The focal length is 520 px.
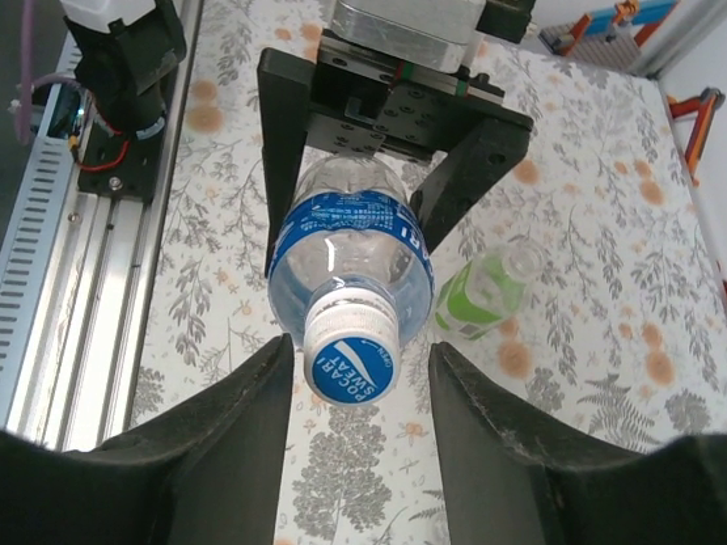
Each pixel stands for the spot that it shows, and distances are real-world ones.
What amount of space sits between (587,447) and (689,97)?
950 mm

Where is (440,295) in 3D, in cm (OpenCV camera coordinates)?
(8.0, 2.4, 53.5)

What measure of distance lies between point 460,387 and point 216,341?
1.361 feet

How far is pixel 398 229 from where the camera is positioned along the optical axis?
189mm

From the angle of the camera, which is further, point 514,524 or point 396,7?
point 396,7

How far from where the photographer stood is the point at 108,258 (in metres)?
0.495

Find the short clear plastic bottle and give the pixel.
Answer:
(351,256)

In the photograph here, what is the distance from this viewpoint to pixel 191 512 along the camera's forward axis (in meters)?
0.065

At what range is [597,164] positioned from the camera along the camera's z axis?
72.5 cm

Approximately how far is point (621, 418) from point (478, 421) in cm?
56.5

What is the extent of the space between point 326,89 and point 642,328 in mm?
548

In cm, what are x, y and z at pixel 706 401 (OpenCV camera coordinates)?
(41.1, 15.5, 60.5)

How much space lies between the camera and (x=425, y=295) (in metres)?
0.195

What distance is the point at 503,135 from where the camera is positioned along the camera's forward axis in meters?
0.210

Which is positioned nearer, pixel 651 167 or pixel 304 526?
pixel 304 526

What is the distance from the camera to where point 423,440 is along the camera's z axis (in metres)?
0.498

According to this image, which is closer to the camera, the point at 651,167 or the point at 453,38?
the point at 453,38

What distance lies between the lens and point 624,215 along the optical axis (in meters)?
0.697
